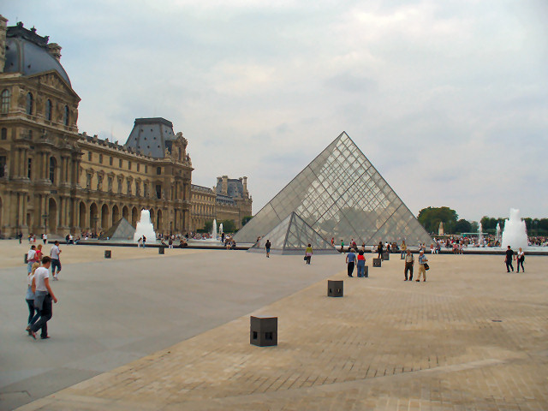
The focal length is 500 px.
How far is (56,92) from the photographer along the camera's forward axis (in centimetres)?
5828

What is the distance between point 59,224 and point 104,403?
6000 centimetres

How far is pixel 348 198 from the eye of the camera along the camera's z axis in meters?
41.3

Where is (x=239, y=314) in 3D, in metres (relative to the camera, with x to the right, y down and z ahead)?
(-0.67, 2.11, 9.76)

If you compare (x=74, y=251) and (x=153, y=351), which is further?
(x=74, y=251)

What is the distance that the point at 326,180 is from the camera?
4206 cm

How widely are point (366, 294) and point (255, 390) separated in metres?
8.19

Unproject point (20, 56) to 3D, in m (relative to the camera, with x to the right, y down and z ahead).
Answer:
(-27.78, -16.31, 55.41)

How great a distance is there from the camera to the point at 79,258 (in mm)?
24656

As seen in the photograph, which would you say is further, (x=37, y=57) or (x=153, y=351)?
(x=37, y=57)

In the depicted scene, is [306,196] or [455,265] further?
[306,196]

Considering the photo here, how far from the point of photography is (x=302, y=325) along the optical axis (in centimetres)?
874

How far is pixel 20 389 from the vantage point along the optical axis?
5109mm

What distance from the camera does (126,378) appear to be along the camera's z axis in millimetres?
5562

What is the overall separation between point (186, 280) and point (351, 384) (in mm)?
10471

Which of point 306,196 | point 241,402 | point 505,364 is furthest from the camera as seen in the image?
point 306,196

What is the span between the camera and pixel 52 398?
4.86 meters

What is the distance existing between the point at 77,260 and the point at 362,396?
20.2 m

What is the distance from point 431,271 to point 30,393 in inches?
717

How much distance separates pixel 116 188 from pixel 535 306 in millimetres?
74670

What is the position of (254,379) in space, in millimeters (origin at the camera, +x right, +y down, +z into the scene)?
(-212, 1919, 5559)

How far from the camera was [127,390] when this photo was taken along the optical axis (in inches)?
203

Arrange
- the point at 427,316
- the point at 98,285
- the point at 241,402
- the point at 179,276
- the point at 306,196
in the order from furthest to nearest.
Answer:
the point at 306,196, the point at 179,276, the point at 98,285, the point at 427,316, the point at 241,402
